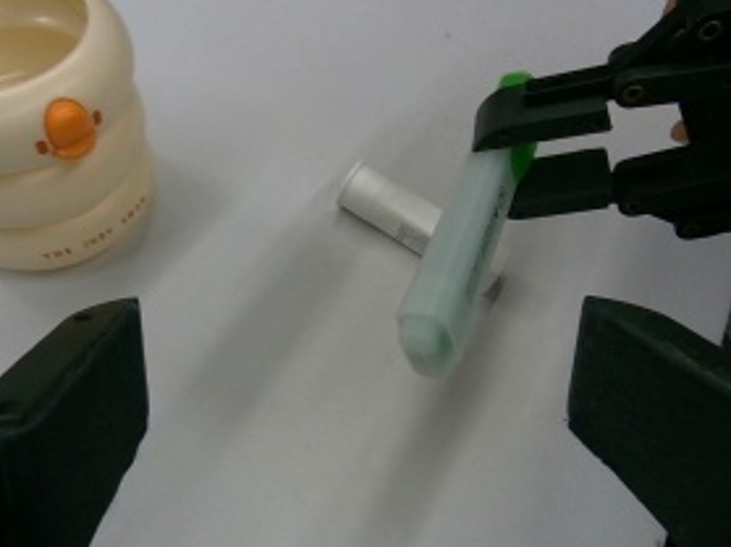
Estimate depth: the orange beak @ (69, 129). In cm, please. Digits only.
18.7
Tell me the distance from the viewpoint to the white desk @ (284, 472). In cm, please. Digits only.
22.6
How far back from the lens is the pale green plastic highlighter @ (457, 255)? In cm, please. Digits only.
16.4
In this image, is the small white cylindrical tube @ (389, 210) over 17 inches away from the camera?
No.
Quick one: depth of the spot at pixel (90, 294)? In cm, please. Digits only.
24.9
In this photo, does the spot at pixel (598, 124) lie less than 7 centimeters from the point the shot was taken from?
No.
